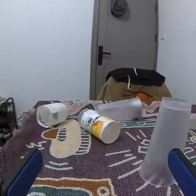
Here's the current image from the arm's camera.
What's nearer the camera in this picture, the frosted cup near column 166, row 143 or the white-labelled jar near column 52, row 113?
the frosted cup
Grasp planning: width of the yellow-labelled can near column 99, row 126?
5.9cm
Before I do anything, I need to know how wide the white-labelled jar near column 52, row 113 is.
6.9cm
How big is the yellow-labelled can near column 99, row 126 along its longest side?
12.1cm
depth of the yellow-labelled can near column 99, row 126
37.1cm
